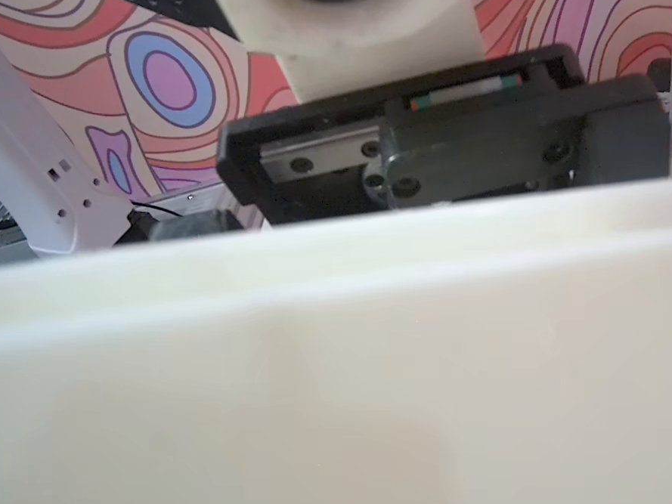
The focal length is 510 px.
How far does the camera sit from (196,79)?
2.349ft

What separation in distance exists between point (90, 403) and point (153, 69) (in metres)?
0.728

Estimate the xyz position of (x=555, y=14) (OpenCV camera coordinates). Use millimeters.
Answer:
(272, -275, 593)

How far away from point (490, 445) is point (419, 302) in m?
0.014

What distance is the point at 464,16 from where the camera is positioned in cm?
11.6

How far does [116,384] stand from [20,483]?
1.1cm

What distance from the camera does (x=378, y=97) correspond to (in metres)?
0.137

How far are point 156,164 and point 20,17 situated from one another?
0.654 ft

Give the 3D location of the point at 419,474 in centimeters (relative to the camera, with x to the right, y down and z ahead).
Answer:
(0.8, 1.8, 4.4)

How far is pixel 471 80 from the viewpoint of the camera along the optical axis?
0.417ft

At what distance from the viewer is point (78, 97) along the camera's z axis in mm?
755

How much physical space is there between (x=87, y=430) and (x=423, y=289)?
30mm

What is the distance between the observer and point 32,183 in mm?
431

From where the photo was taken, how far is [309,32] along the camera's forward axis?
0.329 ft

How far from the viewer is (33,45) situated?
72.5 cm

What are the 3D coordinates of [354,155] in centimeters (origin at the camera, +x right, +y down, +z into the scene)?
(0.7, -2.5, 14.4)

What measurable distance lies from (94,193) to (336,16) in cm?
41.2

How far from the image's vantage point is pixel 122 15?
685 millimetres
